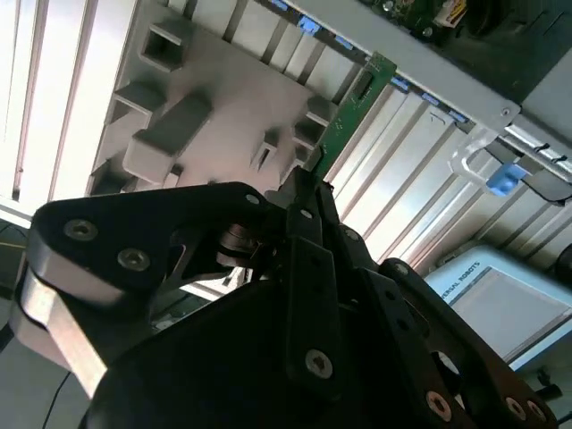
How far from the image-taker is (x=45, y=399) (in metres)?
1.488

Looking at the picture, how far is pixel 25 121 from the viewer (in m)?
0.372

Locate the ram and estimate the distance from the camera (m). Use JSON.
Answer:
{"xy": [350, 111], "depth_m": 0.157}

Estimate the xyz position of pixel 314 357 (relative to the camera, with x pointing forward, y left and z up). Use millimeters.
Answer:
(68, -6, -28)

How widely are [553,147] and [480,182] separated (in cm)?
5.3

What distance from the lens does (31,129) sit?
0.377m

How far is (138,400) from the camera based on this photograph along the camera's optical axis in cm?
5.3

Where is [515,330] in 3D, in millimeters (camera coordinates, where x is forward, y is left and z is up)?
(475, -313, -161)

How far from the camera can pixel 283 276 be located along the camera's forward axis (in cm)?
9.0

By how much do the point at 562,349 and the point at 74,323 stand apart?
2357 millimetres

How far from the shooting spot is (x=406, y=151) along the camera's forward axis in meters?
0.376

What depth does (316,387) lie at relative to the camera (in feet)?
0.203

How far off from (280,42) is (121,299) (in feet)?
1.020

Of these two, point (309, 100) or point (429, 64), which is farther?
point (309, 100)

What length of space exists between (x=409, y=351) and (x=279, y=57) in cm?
31.1

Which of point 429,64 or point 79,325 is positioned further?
point 429,64

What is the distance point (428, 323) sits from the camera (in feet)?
0.356

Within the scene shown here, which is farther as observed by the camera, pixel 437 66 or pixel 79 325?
pixel 437 66
